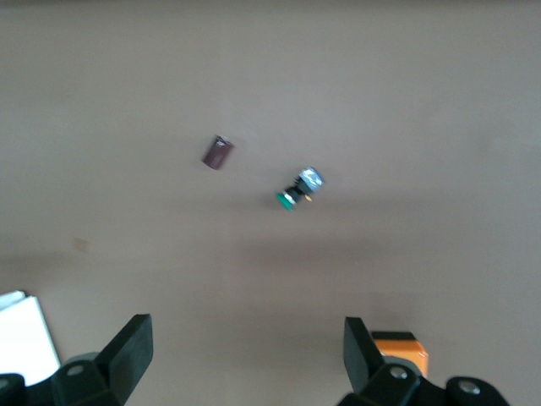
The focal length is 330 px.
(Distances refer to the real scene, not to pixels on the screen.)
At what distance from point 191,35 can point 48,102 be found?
283 millimetres

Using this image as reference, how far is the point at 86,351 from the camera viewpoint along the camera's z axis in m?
0.641

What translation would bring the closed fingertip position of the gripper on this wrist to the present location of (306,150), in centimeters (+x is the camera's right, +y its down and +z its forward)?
(6.8, -15.0, 39.2)

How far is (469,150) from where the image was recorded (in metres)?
0.538

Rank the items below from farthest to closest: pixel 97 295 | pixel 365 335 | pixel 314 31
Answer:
pixel 97 295 > pixel 314 31 > pixel 365 335

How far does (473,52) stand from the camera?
0.516 m

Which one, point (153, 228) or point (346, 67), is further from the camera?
point (153, 228)

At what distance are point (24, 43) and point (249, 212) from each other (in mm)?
487

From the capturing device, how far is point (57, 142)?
584mm

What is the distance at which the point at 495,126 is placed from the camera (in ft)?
1.737

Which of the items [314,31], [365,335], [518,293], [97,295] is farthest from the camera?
[97,295]

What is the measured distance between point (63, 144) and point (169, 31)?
0.902 feet

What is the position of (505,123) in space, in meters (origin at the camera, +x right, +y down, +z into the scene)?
(0.379, -0.132, 0.528)

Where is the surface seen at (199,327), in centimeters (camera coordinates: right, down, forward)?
(-13.9, 23.4, 61.7)

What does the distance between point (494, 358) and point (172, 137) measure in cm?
69.9

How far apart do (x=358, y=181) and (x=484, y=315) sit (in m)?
0.330

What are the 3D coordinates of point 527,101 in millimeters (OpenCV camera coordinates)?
(410, -165, 521)

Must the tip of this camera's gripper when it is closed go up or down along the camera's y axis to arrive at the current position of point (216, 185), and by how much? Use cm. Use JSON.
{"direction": "up", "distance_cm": 9.2}

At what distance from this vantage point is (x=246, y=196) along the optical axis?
1.885 ft

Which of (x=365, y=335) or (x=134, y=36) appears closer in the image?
(x=365, y=335)

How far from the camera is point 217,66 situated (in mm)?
545

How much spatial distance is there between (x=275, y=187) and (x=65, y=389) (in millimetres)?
484

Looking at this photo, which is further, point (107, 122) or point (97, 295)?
point (97, 295)

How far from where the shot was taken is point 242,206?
0.578 metres

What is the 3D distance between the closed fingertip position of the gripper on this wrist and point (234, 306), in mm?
464

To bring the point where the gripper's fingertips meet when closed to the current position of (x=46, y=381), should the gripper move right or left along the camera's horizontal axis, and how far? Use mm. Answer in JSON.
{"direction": "left", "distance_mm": 64}

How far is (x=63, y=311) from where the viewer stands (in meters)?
0.632
